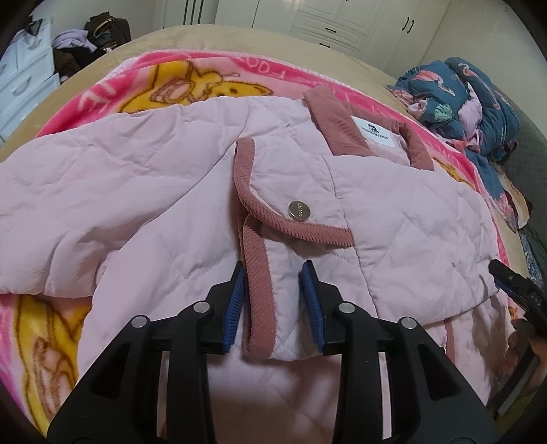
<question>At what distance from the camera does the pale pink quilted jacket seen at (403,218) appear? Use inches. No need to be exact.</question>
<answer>It's roughly 6 in from the lens.</answer>
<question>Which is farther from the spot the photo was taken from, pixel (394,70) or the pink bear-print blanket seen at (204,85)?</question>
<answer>Farther: pixel (394,70)</answer>
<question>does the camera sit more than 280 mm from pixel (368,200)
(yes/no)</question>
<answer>no</answer>
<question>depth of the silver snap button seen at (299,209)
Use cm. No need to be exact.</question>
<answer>Around 13 cm.</answer>
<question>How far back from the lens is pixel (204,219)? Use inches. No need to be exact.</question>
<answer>Somewhere near 5 in.</answer>
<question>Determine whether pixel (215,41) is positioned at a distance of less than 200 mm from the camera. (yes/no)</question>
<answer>no</answer>
